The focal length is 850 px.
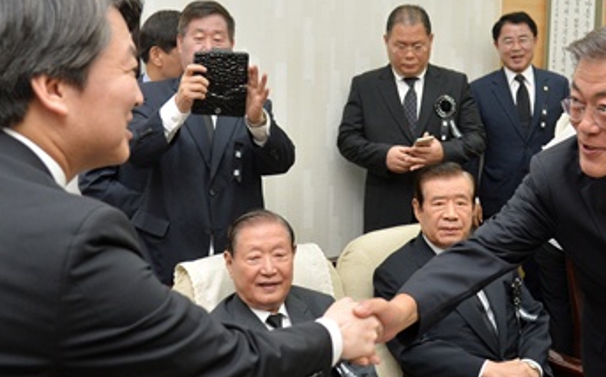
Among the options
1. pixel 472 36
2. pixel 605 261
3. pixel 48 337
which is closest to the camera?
pixel 48 337

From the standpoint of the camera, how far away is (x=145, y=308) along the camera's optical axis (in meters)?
1.12

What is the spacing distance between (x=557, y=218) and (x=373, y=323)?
0.58 meters

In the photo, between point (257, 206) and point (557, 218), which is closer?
point (557, 218)

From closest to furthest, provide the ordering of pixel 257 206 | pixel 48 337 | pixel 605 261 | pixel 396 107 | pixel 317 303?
pixel 48 337
pixel 605 261
pixel 317 303
pixel 257 206
pixel 396 107

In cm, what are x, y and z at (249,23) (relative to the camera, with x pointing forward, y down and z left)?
(385, -73, 23)

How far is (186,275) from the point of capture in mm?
2632

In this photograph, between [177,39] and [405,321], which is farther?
[177,39]

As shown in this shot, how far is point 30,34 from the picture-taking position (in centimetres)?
116

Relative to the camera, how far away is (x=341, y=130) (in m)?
3.95

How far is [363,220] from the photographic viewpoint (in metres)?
4.24

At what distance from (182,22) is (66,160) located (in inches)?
71.6

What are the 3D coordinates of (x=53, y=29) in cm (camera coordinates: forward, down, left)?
(117, -21, 33)

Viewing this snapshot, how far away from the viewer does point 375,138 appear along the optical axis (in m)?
3.89

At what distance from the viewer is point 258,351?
1.26 meters

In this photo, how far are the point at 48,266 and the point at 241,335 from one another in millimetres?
329

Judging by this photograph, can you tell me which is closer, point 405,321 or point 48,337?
point 48,337

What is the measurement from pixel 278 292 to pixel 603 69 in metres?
1.14

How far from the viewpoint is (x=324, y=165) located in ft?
13.5

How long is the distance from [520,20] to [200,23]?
197cm

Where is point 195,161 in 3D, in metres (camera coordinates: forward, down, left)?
(2.98, -0.09, 0.37)

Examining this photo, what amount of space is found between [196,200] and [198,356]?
5.99 ft

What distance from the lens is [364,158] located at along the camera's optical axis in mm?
3804
